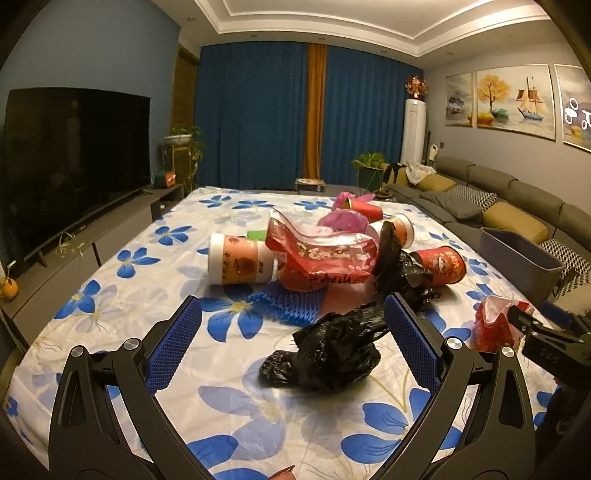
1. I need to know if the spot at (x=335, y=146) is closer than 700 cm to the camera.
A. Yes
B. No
A
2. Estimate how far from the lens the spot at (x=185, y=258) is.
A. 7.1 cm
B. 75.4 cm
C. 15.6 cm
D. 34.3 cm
D
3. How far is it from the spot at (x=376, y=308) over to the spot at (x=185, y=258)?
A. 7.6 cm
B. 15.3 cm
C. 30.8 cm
C
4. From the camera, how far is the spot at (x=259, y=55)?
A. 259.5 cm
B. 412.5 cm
A
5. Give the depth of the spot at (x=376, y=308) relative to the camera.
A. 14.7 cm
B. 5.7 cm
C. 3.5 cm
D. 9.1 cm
A
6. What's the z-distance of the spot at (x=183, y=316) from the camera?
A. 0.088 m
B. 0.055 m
A
